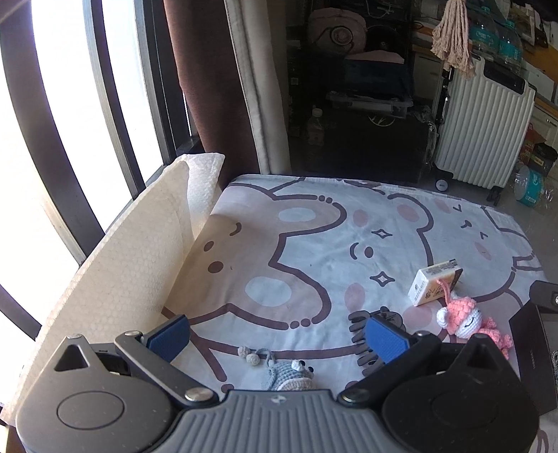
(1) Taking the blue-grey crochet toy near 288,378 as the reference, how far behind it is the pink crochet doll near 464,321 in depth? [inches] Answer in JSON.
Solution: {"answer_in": 1.5}
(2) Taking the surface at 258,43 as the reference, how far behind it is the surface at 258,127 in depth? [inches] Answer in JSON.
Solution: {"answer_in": 4.9}
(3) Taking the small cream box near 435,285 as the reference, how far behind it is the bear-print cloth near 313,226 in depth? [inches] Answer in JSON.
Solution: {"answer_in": 6.1}
